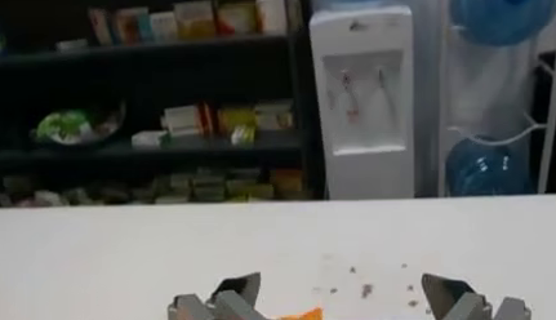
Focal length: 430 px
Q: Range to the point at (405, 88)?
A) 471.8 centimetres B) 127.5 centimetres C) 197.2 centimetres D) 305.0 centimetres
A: B)
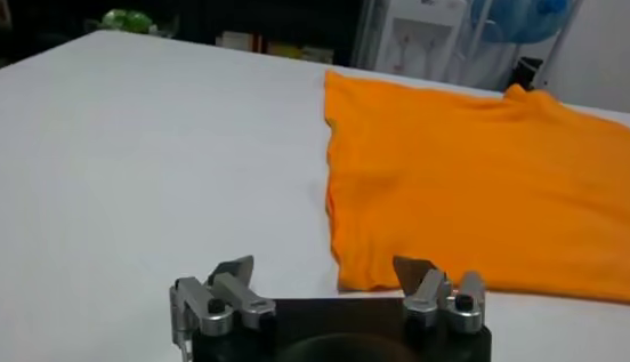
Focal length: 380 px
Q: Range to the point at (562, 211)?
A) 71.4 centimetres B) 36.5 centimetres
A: B)
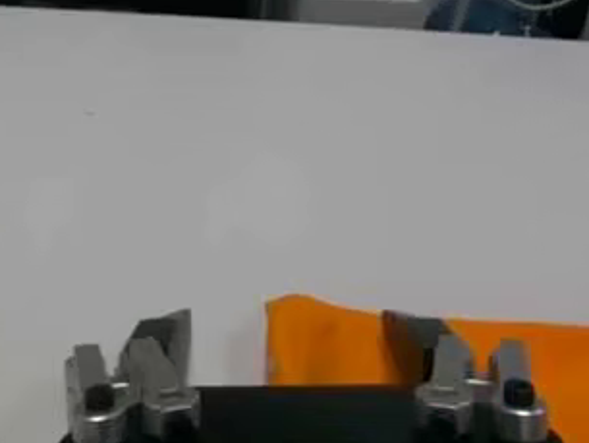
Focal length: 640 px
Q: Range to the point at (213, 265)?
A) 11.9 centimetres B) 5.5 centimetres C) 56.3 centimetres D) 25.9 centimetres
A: D)
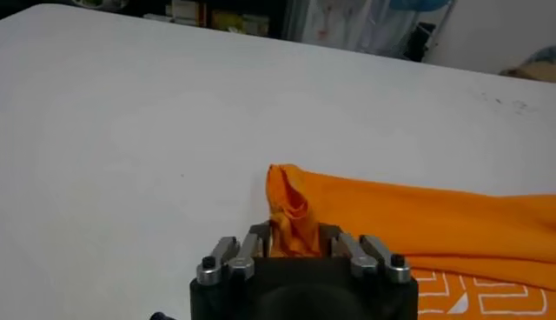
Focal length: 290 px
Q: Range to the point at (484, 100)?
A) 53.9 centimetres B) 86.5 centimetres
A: A)
